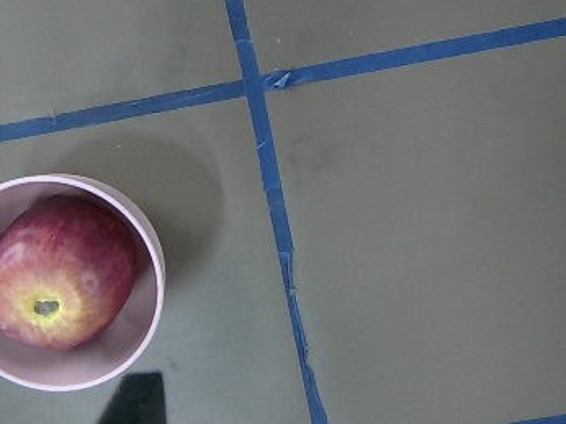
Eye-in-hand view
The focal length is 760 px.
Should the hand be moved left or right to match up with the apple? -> left
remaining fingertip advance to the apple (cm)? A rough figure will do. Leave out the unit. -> 22
